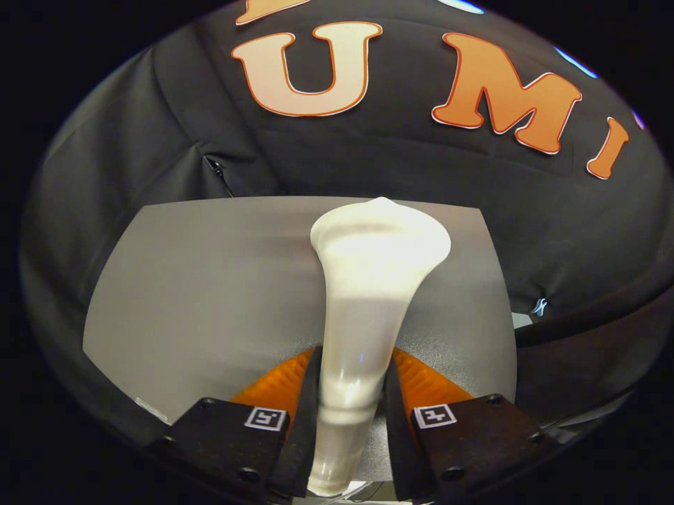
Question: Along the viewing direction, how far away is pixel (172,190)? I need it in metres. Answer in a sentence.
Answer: I'd estimate 0.596m.

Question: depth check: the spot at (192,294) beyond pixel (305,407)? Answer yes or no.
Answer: yes

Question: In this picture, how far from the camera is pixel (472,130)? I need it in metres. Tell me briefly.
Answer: About 0.391m.

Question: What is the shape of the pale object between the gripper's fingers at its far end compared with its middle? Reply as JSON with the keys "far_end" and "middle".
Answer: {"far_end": "flared", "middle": "narrow"}

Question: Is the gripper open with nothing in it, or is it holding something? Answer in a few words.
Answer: Holding something

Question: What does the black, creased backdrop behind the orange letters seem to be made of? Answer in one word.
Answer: Fabric

